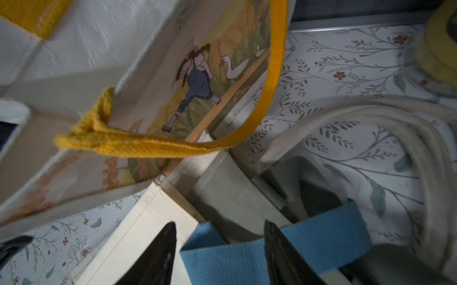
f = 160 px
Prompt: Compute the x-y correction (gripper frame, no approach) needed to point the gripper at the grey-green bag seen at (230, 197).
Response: Right: 0.3 inches and down: 2.1 inches

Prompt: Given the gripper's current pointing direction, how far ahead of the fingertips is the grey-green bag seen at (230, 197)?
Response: 3.0 inches

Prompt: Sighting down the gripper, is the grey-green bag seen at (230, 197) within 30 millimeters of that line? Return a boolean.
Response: False

